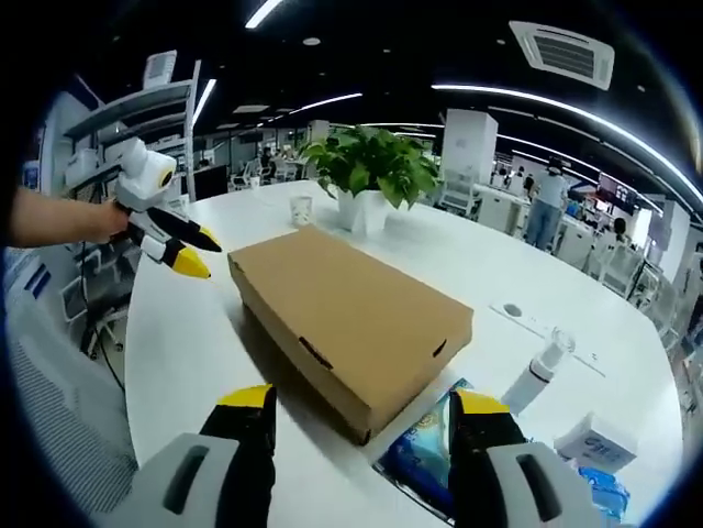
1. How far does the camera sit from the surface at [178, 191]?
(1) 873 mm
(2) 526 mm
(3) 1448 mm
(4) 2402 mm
(3) 1448 mm
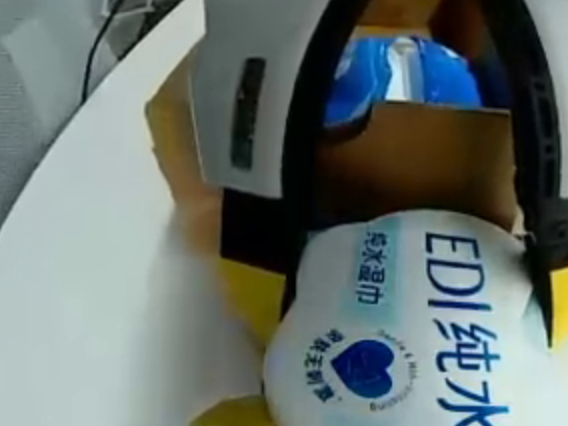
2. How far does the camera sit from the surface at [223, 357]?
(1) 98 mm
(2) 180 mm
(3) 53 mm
(2) 180 mm
